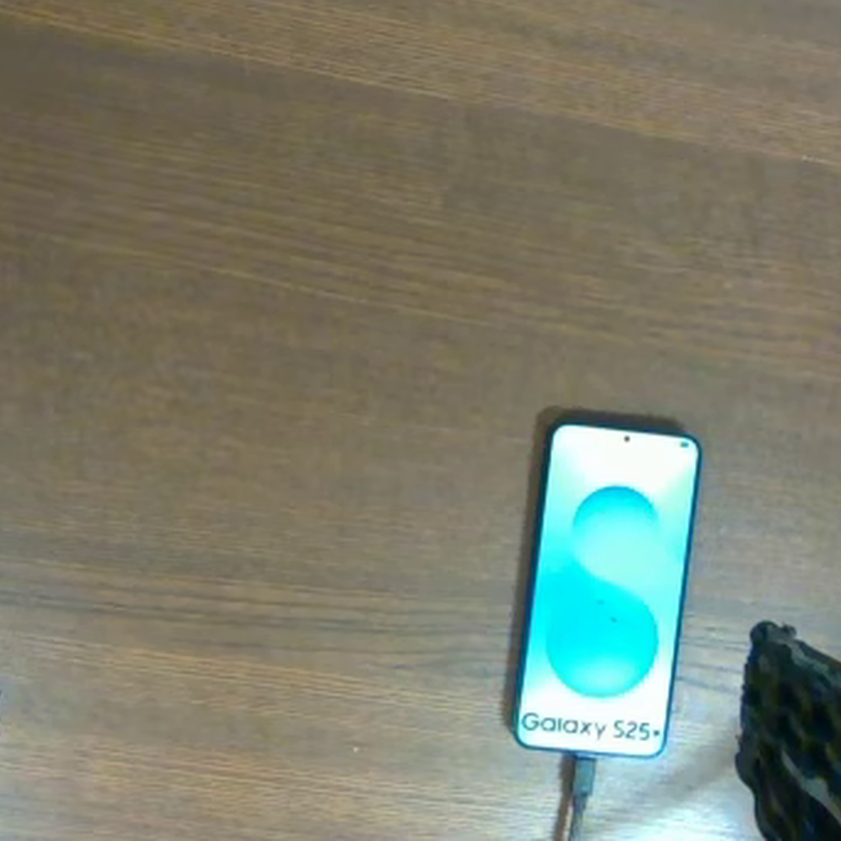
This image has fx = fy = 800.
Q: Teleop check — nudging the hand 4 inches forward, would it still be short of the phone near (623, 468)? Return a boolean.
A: true
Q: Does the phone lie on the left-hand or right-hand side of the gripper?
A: right
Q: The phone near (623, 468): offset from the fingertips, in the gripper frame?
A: right: 4.8 inches, down: 4.9 inches, forward: 10.2 inches
